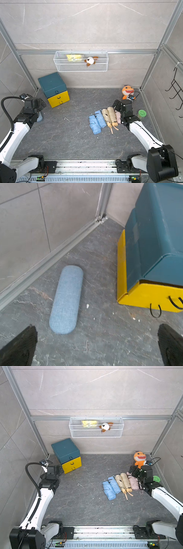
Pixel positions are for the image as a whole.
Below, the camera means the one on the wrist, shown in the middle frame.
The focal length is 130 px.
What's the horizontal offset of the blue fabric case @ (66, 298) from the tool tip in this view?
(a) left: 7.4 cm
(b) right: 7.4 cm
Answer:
a
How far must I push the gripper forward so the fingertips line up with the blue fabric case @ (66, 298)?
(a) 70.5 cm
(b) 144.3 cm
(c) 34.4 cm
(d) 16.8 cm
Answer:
d
